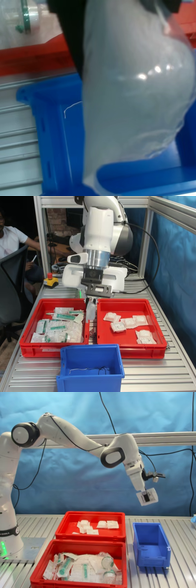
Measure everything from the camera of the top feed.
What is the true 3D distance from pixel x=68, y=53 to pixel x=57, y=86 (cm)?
8.0
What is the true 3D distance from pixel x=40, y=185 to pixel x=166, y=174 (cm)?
19.2
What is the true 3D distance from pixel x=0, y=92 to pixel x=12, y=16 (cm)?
12.6
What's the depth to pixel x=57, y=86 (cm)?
29.5
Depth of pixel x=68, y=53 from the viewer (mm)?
357
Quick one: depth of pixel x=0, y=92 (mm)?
423
